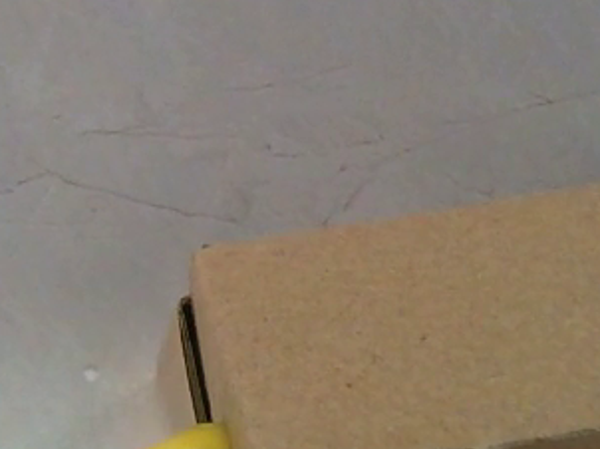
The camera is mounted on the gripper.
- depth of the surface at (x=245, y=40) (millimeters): 248
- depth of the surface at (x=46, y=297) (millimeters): 229
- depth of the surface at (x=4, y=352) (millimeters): 225
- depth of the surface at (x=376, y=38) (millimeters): 258
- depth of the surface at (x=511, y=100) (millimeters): 266
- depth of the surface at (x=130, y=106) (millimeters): 239
